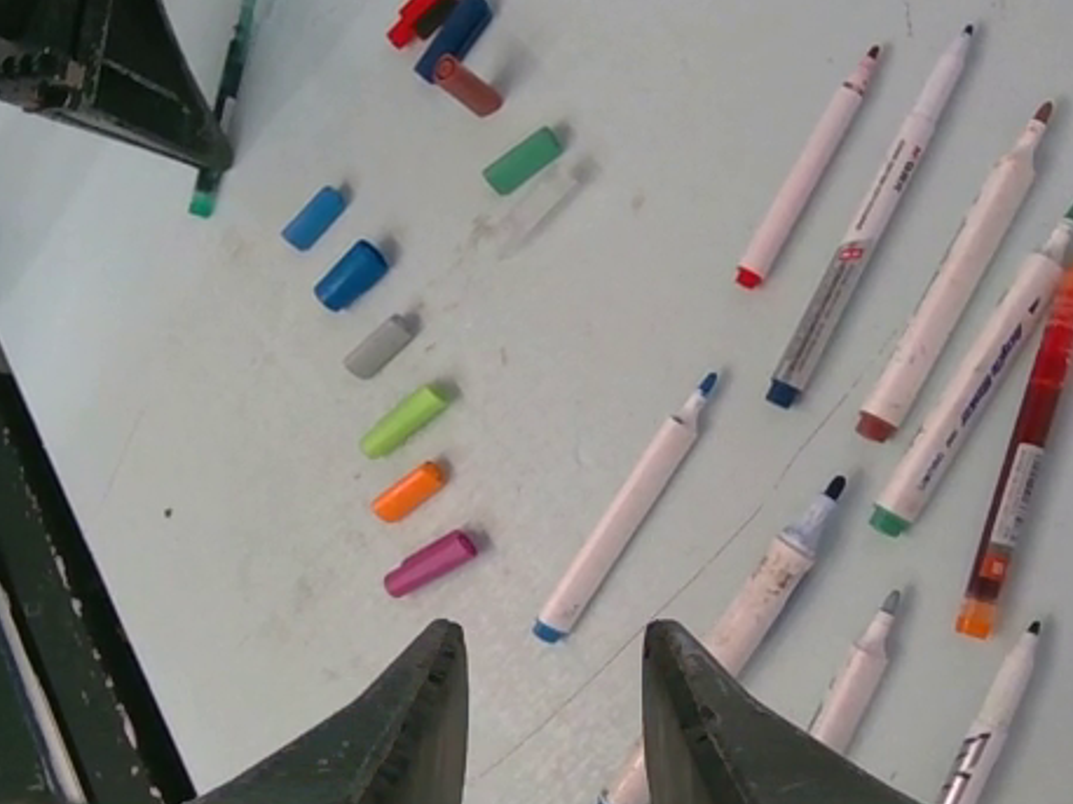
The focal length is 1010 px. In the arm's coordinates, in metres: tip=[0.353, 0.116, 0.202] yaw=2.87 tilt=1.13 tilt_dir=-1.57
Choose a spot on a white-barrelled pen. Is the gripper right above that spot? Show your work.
White-barrelled pen: pixel (856, 683)
Going straight down, the gripper lands at: (864, 666)
Error right in the picture: about -0.003 m
Error up in the picture: about -0.005 m
Picture right, in the arm's axes = (cos(yaw), sin(yaw)) = (cos(2.87), sin(2.87)) = (-0.963, 0.268)
Picture up, in the arm's axes = (-sin(yaw), cos(yaw)) = (-0.268, -0.963)
Move = error right * picture right + error up * picture up = -0.003 * (-0.963, 0.268) + (-0.005) * (-0.268, -0.963) = (0.004, 0.004) m
Goal = tip + move = (0.353, 0.116) + (0.004, 0.004) = (0.357, 0.120) m
Distance to move = sqrt(0.004^2 + 0.004^2) = 0.006 m
Lined up (within 0.02 m)? 0.006 < 0.02, so yes
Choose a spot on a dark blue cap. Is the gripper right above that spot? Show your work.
Dark blue cap: pixel (359, 273)
Going straight down, the gripper lands at: (864, 666)
Error right in the picture: about -0.200 m
Error up in the picture: about 0.170 m
Picture right, in the arm's axes = (cos(yaw), sin(yaw)) = (cos(2.87), sin(2.87)) = (-0.963, 0.268)
Picture up, in the arm's axes = (-sin(yaw), cos(yaw)) = (-0.268, -0.963)
Move = error right * picture right + error up * picture up = -0.200 * (-0.963, 0.268) + 0.170 * (-0.268, -0.963) = (0.147, -0.217) m
Goal = tip + move = (0.353, 0.116) + (0.147, -0.217) = (0.500, -0.101) m
Distance to move = sqrt(0.147^2 + (-0.217)^2) = 0.262 m
Lined up (within 0.02 m)? 0.262 >= 0.02, so no
